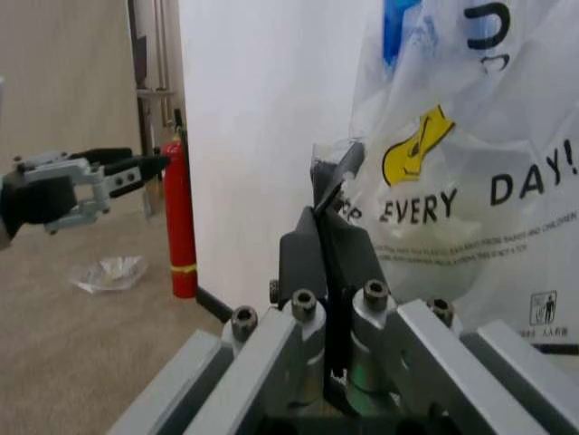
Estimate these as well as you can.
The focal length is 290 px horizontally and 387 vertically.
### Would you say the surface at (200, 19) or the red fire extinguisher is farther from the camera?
The red fire extinguisher

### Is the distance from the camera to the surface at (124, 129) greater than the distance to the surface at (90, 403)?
Yes

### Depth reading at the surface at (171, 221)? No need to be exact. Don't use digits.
Forty-one inches

